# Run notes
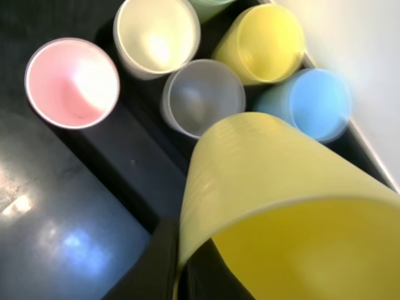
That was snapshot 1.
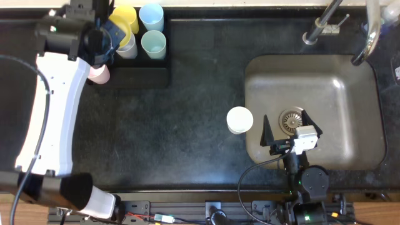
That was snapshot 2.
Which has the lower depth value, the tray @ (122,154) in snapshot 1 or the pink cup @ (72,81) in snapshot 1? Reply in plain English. Of the tray @ (122,154) in snapshot 1 and the pink cup @ (72,81) in snapshot 1, the one in front from the camera's view is the pink cup.
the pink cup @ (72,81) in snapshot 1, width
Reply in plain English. The physical width of the pink cup @ (72,81) in snapshot 1 comes out to 7.3 centimeters.
